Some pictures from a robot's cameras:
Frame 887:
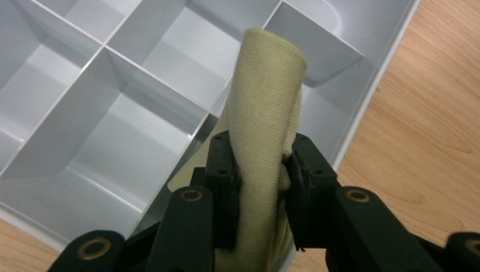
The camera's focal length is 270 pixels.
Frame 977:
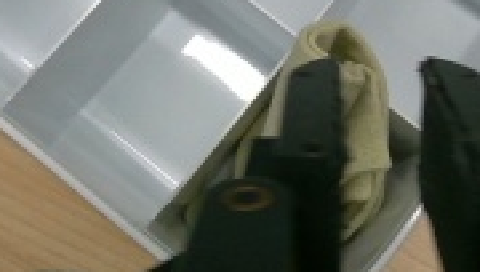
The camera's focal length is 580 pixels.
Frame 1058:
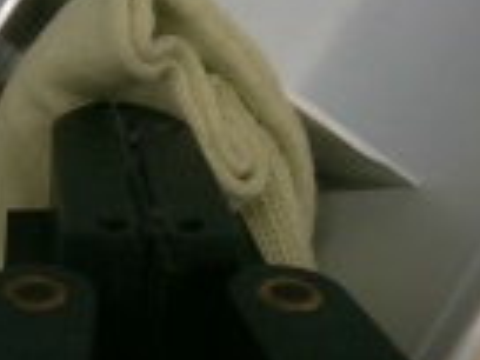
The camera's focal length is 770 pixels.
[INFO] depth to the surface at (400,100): 14 centimetres
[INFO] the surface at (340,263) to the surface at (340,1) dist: 8 centimetres
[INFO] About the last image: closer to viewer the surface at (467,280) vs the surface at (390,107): The surface at (467,280)
